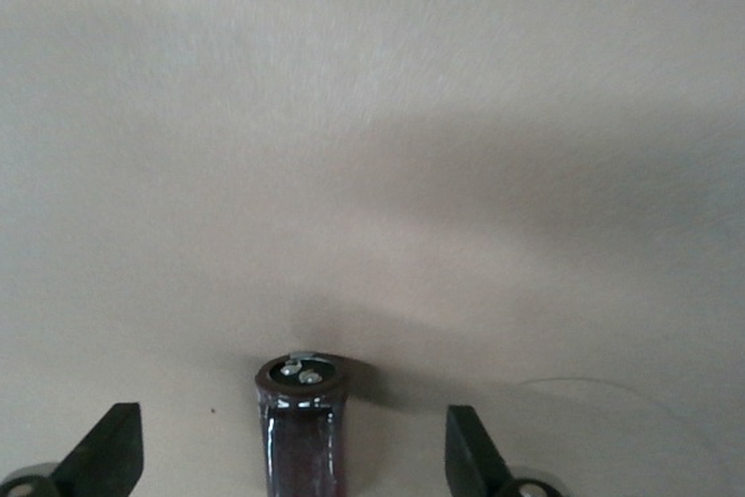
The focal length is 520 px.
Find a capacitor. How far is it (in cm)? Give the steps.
Pixel: (302, 446)
Edge pixels: (265, 454), (344, 451)
Apparent size = √((344 − 265)² + (454 − 451)²) = 79 px
Physical size ≈ 2.5 cm
Depth = focal length × physical size ÷ apparent size = 520 × 2.5 ÷ 79 = 16.5 cm
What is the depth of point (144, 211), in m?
0.19
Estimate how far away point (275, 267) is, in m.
0.18
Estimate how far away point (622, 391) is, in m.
0.15
